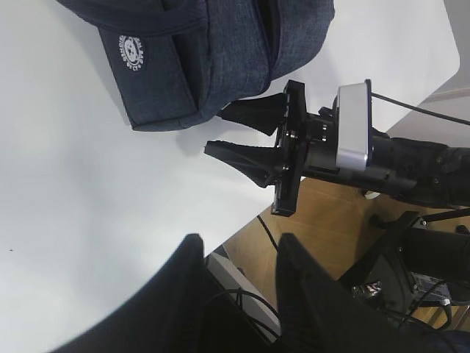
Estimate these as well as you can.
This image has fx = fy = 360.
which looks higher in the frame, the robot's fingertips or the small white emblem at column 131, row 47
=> The small white emblem at column 131, row 47.
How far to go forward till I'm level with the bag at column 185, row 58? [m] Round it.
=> 0.17 m.
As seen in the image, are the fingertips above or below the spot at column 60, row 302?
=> Above.
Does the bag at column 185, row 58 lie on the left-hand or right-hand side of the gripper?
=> Left.
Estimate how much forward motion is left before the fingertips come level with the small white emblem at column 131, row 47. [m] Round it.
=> 0.21 m.
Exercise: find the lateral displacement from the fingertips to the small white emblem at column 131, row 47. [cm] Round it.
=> 9 cm to the left.
